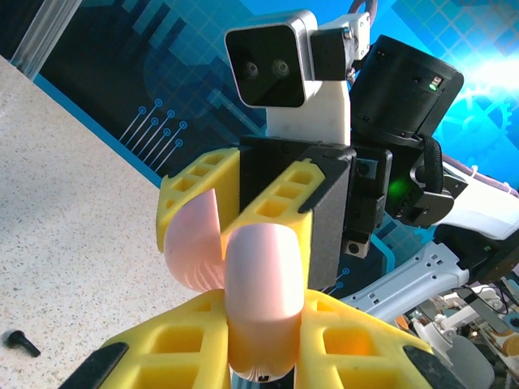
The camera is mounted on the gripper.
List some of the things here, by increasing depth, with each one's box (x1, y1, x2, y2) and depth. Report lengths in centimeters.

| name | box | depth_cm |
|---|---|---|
| black screw | [357, 162, 370, 176] | 16.8 |
| black screw | [5, 330, 41, 357] | 29.3 |

